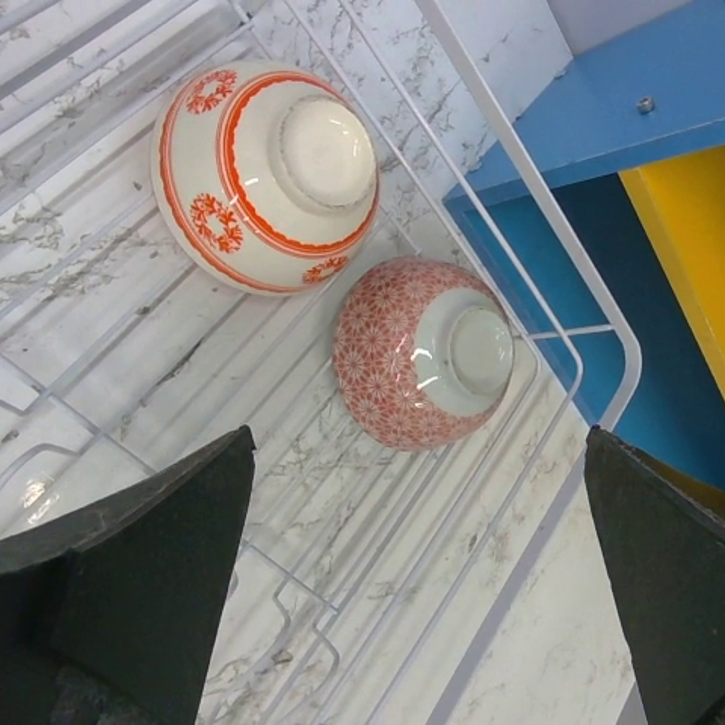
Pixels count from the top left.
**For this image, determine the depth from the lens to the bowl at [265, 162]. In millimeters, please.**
247 millimeters

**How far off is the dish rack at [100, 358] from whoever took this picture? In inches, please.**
10.8 inches

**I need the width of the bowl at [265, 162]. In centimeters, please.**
9.7 centimeters

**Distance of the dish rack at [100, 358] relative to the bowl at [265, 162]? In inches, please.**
4.8 inches

